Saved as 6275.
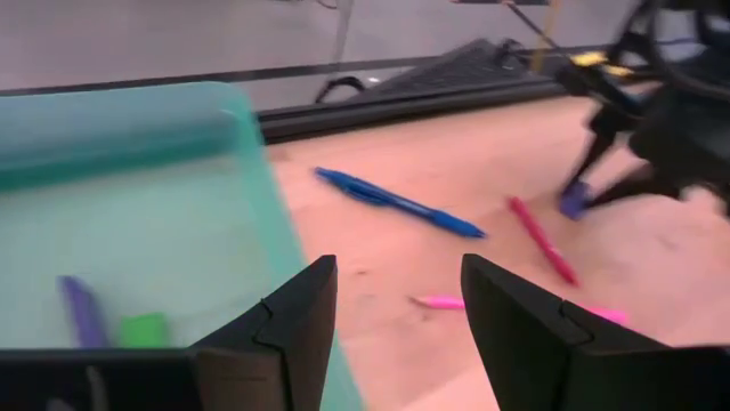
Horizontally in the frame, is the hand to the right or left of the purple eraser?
right
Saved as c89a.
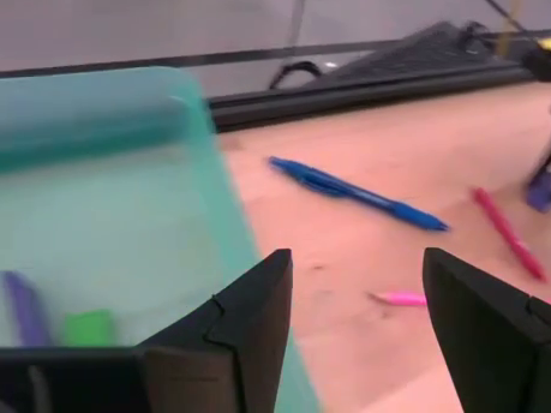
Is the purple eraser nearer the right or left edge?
left
